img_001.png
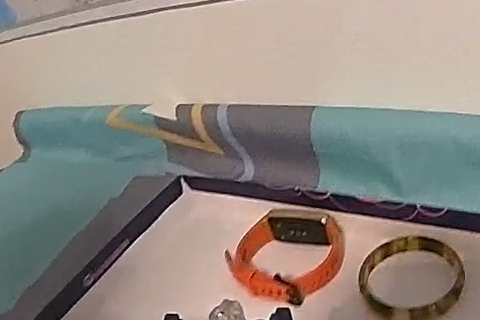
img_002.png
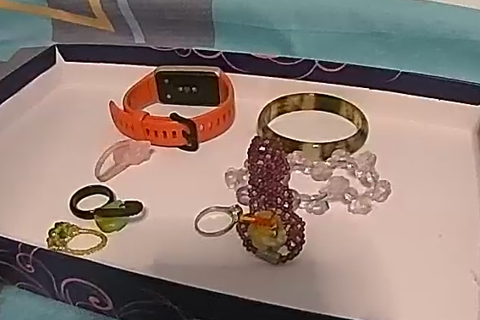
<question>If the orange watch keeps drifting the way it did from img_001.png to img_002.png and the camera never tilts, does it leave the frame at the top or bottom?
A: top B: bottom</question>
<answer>A</answer>
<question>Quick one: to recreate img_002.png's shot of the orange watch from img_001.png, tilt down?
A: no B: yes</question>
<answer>B</answer>
